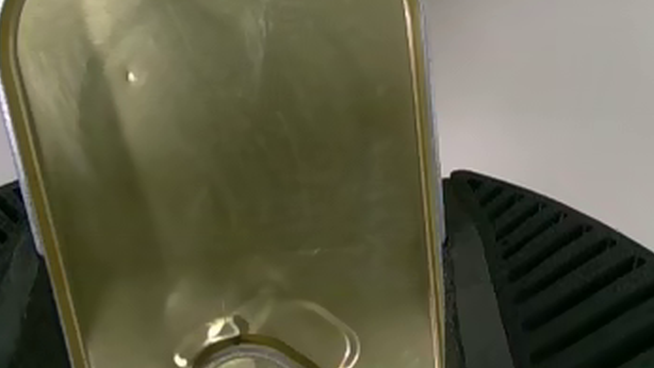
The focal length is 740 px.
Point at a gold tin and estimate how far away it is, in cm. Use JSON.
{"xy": [212, 66], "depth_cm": 9.8}
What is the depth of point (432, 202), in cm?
10.3
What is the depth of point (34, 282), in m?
0.093
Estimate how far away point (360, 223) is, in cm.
10.3
